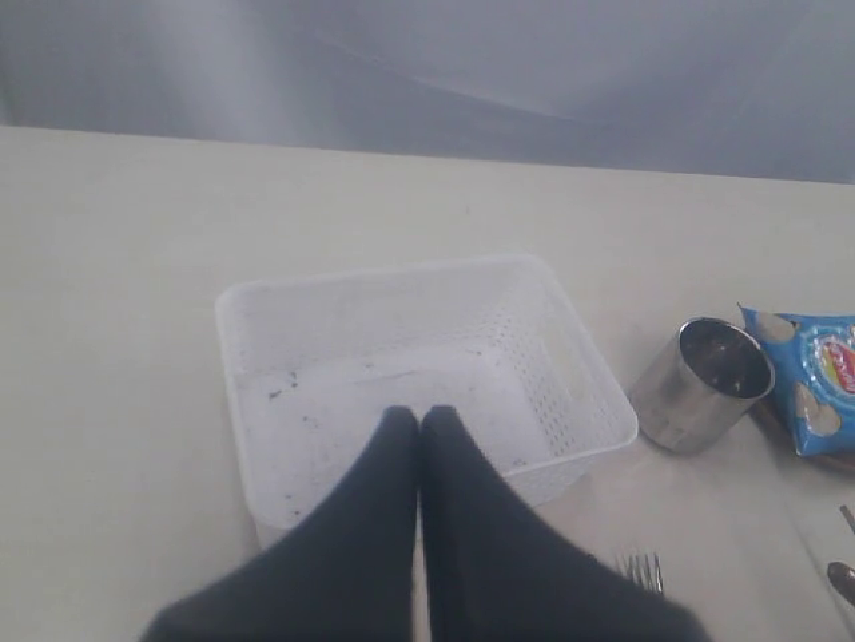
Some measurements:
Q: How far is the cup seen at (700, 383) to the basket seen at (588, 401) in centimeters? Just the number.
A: 7.4
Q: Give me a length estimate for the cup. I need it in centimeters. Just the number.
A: 10.1
